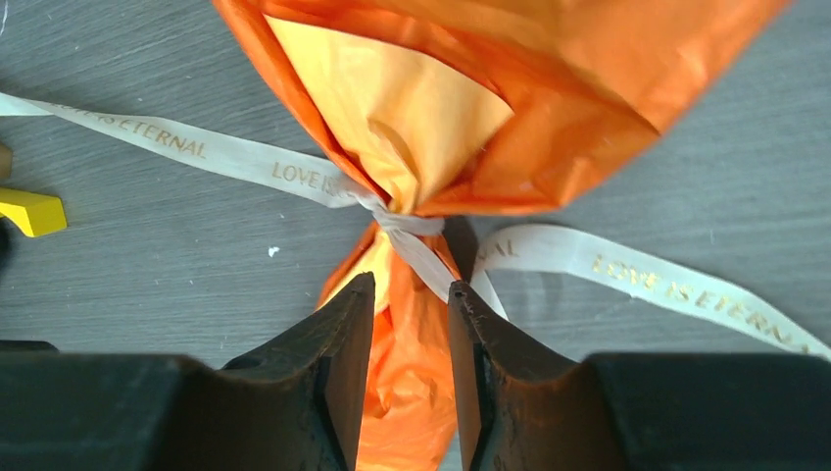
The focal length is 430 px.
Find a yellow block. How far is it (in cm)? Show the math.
Position in the image: (32, 210)
Edge pixels: (28, 235), (35, 195)
Size in pixels = sqrt((35 - 28)**2 + (235 - 195)**2) = 41 px
Real size ~ 3.1 cm
Distance = focal length * real size / size in pixels = 430 * 3.1 / 41 = 32.5 cm
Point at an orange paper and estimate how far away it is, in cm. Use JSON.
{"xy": [477, 103], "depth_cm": 16.3}
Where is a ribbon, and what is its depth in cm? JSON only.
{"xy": [532, 247], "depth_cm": 23.5}
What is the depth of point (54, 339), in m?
0.39
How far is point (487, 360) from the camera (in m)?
0.07
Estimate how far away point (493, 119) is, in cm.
16.6
